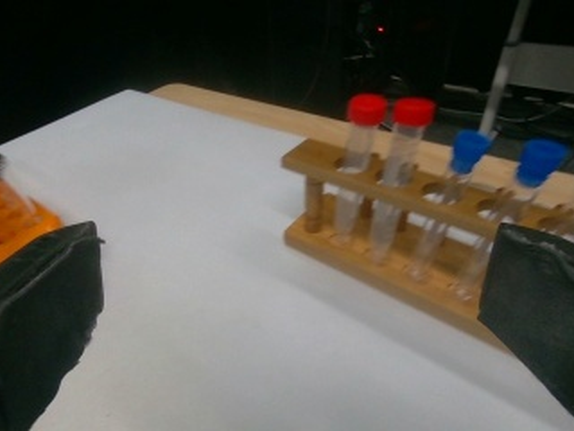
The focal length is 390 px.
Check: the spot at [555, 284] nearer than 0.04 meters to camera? no
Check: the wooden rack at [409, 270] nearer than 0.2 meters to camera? no
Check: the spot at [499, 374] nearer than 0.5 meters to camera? yes
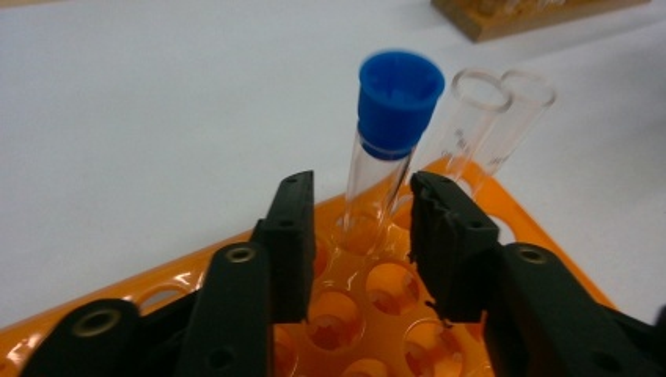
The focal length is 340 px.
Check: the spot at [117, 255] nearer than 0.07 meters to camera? no
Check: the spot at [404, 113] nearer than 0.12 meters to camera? yes
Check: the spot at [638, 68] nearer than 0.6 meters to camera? yes
